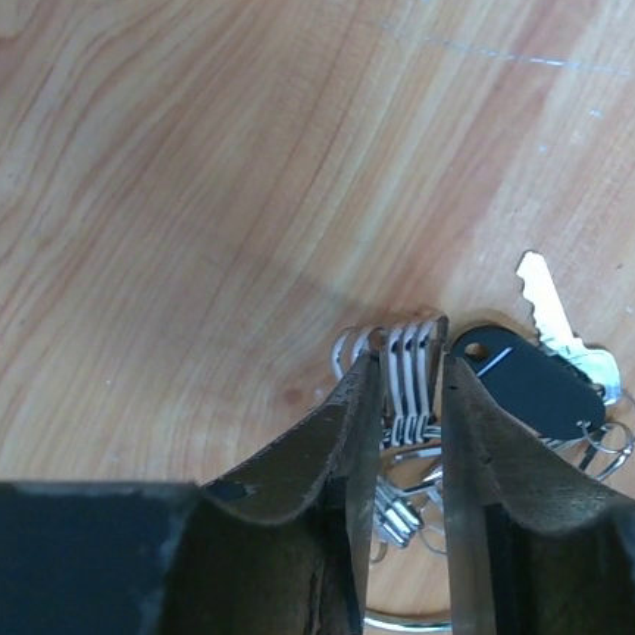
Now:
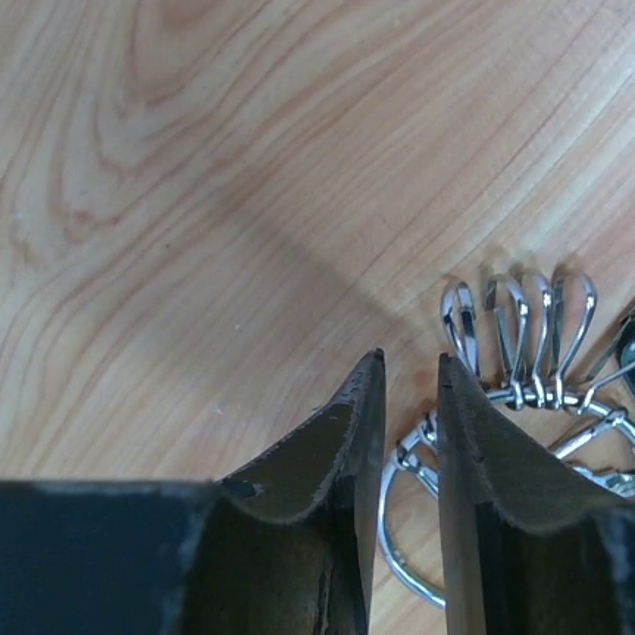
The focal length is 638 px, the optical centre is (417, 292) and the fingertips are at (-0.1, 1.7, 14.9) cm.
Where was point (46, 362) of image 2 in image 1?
out of view
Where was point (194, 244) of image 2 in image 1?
[46, 316]
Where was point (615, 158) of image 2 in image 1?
[410, 160]
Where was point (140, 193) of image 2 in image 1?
out of view
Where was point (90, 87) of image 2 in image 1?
out of view
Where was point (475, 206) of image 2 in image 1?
[291, 231]
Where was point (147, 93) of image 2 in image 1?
out of view
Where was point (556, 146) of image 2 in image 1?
[350, 161]
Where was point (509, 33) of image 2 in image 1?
[272, 66]
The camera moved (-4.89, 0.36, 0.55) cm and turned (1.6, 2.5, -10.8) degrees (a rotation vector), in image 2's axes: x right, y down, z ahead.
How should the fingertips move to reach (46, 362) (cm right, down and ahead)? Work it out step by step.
In image 1: out of view, so can't triangulate
Estimated depth ≈ 16.4 cm
Right of the camera = (x - centre x) * depth / focal length = (46 - 417) * 16.4 / 638 = -9.5 cm
Down from the camera = (y - centre y) * depth / focal length = (362 - 292) * 16.4 / 638 = 1.8 cm
From the fingertips = (right, down, depth) - fingertips = (-9.5, 1.8, 16.4) - (-0.1, 1.7, 14.9) = (-9.4, 0.1, 1.5) cm
Would closing now pinch that exact spot? no
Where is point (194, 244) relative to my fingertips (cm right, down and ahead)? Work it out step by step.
In image 1: (46, 316)
Lens distortion: small
Without the rotation = (46, 316) rotated by (-1.6, -2.5, 10.8) degrees = (8, 260)
Parallax in x = 8 - 194 = -186 px
Pixels from centre = 8 - 417 = -409 px
Depth = (focal length * move right - pixels from centre * move ahead) / parallax = (638 * (-4.89) - (-409) * 0.55) / (-186) = (-3119.82 - (-224.95)) / (-186) = -2894.87 / (-186) = 15.6 cm
Right of the camera = (x - centre x) * depth / focal length = (194 - 417) * 15.6 / 638 = -5.5 cm
Down from the camera = (y - centre y) * depth / focal length = (244 - 292) * 15.6 / 638 = -1.2 cm
From the fingertips = (right, down, depth) - fingertips = (-5.5, -1.2, 15.6) - (-0.1, 1.7, 14.9) = (-5.4, -2.9, 0.7) cm
Would closing now pinch that exact spot? no
